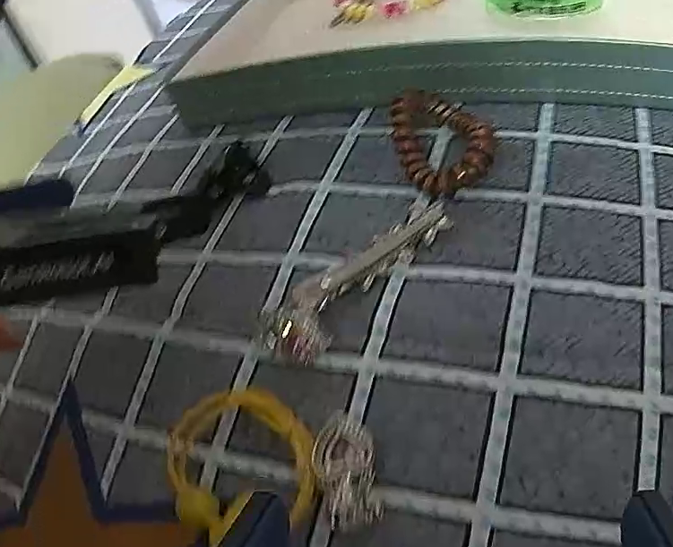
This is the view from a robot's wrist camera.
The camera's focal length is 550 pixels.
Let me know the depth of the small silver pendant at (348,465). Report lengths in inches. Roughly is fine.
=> About 6 inches from the camera.
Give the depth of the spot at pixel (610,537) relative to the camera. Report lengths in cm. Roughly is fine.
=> About 12 centimetres from the camera.
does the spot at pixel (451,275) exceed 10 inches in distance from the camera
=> No.
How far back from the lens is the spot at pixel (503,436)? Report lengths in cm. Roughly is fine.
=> It's about 14 centimetres away.
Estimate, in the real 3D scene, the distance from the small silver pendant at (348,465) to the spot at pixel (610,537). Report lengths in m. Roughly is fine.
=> About 0.07 metres, straight-line.
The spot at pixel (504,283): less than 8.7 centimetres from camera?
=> No.
